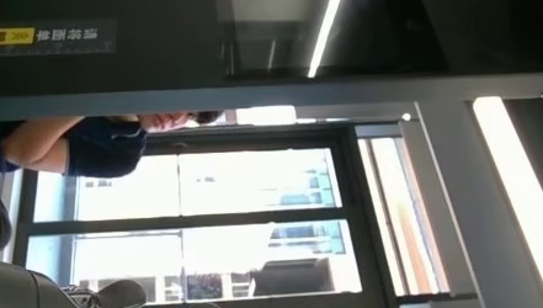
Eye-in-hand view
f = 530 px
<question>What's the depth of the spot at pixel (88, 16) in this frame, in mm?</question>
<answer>527 millimeters</answer>
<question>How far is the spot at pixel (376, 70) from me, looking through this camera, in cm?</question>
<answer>53.9 centimeters</answer>
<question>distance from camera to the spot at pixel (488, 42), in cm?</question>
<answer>57.1 centimeters</answer>
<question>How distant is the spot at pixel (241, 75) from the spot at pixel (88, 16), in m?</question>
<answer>0.170 meters</answer>
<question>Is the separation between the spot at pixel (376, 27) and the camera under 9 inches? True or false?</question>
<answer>False</answer>
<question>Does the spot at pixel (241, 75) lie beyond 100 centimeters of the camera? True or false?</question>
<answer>False</answer>
